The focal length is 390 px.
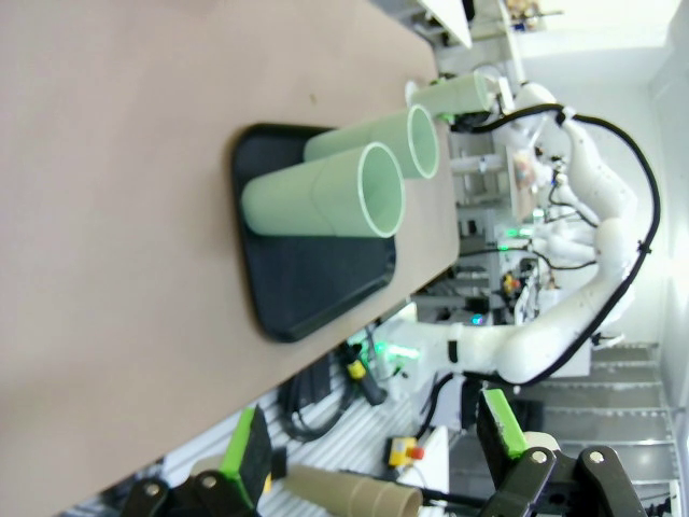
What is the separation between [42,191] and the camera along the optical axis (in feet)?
0.779

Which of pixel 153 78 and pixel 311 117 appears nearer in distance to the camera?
pixel 153 78

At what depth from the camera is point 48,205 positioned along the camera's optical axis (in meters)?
0.243

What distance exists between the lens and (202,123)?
37.0 centimetres

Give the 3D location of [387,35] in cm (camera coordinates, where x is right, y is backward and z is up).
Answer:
(9.0, -72.5, 48.3)

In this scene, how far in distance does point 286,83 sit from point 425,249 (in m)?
0.488

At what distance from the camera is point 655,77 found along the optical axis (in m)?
2.815

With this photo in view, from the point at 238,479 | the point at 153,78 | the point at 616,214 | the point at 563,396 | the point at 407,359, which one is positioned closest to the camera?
the point at 238,479

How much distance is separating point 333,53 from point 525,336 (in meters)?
0.663

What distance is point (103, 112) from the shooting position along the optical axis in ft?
0.911

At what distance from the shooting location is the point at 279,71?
463 mm

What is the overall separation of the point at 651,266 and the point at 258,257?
4.726 meters

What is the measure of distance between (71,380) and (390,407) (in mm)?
869

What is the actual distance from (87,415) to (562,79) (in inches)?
174.78

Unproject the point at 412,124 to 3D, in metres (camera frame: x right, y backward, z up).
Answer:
(0.084, -0.456, 0.173)

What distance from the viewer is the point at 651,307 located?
3612mm

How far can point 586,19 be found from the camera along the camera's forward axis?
2.663m

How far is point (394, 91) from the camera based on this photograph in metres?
0.737

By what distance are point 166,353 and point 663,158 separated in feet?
15.652

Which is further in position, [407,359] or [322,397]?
[407,359]

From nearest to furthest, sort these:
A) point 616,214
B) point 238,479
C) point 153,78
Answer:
point 238,479 < point 153,78 < point 616,214

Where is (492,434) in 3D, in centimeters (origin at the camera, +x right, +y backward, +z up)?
(5.1, -11.9, -5.8)

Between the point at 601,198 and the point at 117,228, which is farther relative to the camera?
the point at 601,198
